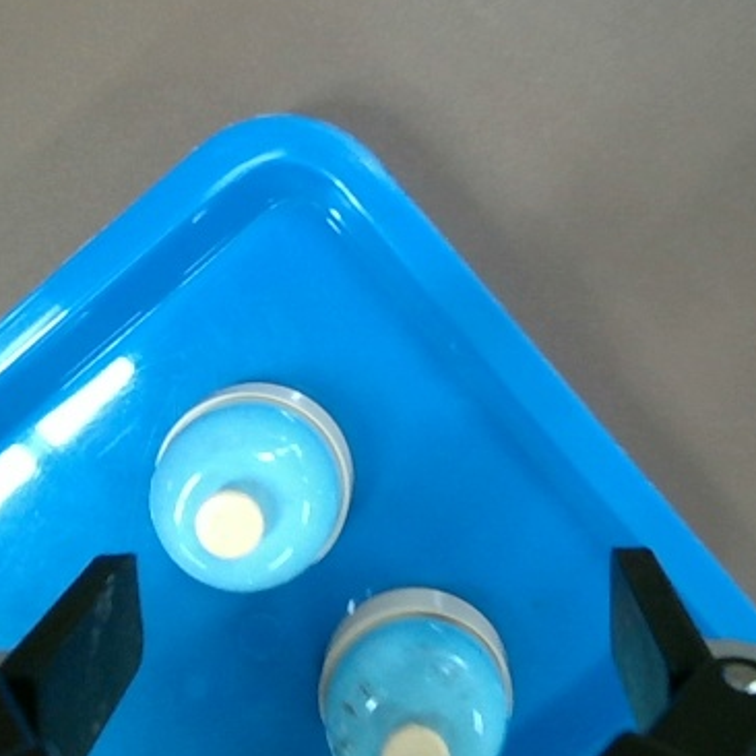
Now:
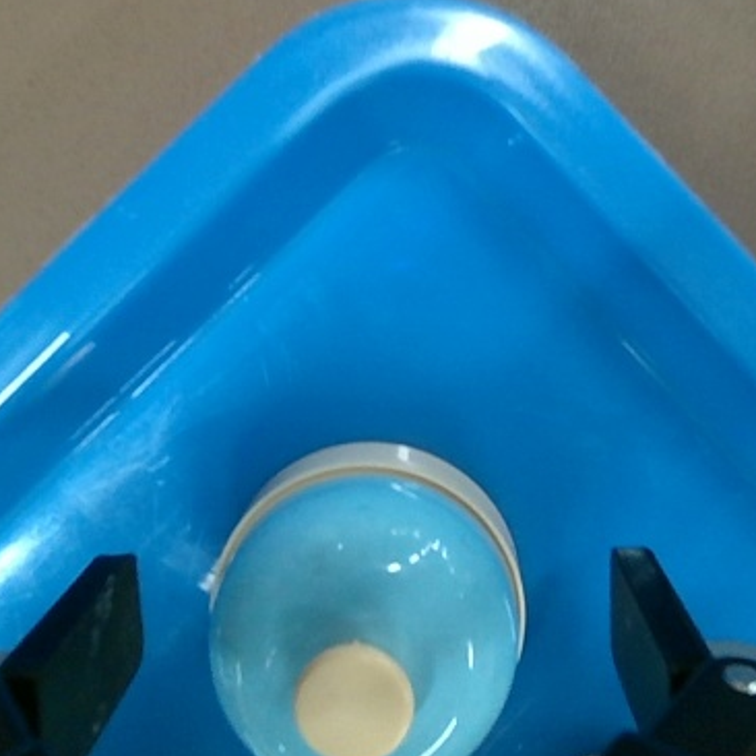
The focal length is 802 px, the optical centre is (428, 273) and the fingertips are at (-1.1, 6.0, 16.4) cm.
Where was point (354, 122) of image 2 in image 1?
[253, 188]
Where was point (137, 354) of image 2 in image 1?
[116, 319]
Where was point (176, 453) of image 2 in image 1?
[141, 382]
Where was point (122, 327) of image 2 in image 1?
[107, 303]
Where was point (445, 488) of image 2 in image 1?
[305, 414]
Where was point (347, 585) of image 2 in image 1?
[236, 462]
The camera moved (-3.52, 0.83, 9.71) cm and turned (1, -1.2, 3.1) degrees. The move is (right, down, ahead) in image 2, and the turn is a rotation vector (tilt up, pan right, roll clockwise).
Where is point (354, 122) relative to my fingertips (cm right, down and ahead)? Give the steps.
Same point in image 1: (253, 188)
Lens distortion: small
Corrected for the turn = (253, 188) rotated by (-1, 1.2, -3.1) degrees = (267, 212)
Disparity in y = 212 - 122 = 90 px
Pixels from centre = 212 - 273 = -61 px
Depth = (focal length * move down - pixels from centre * move ahead) / disparity = (802 * 0.83 - (-61) * 9.71) / 90 = (665.66 - (-592.31)) / 90 = 1257.97 / 90 = 14.0 cm
Right of the camera = (x - centre x) * depth / focal length = (354 - 428) * 14.0 / 802 = -1.3 cm
Down from the camera = (y - centre y) * depth / focal length = (122 - 273) * 14.0 / 802 = -2.6 cm
Offset = (right, down, depth) - fingertips = (-1.3, -2.6, 14.0) - (-1.1, 6.0, 16.4) = (-0.2, -8.6, -2.4) cm
Is that point where the fingertips would close? no
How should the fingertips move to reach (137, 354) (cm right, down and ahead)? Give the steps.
Same point in image 1: (116, 319)
Lens distortion: small
Corrected for the turn = (116, 319) rotated by (-1, 1.2, -3.1) degrees = (138, 349)
Disparity in y = 349 - 354 = -5 px, too small to triangulate
Depth by eye ≈ 15.8 cm
Right of the camera = (x - centre x) * depth / focal length = (137 - 428) * 15.8 / 802 = -5.7 cm
Down from the camera = (y - centre y) * depth / focal length = (354 - 273) * 15.8 / 802 = 1.6 cm
Offset = (right, down, depth) - fingertips = (-5.7, 1.6, 15.8) - (-1.1, 6.0, 16.4) = (-4.6, -4.4, -0.6) cm
Is that point where the fingertips would close? no
